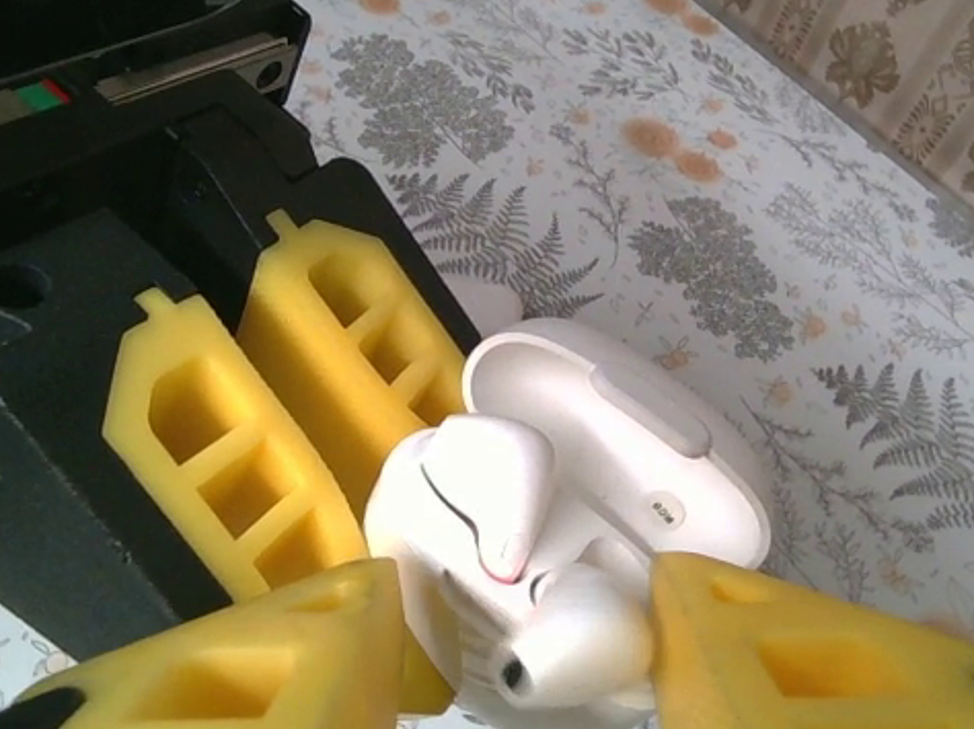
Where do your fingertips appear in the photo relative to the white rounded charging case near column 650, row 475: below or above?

The fingertips appear below the white rounded charging case near column 650, row 475 in the photo.

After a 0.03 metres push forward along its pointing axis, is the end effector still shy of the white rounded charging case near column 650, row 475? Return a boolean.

False

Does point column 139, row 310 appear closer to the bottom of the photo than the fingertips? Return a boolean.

False.

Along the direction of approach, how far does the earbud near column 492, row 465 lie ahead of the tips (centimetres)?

Something like 0.6 centimetres.

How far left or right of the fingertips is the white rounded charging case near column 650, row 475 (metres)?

Should be 0.015 metres to the right.

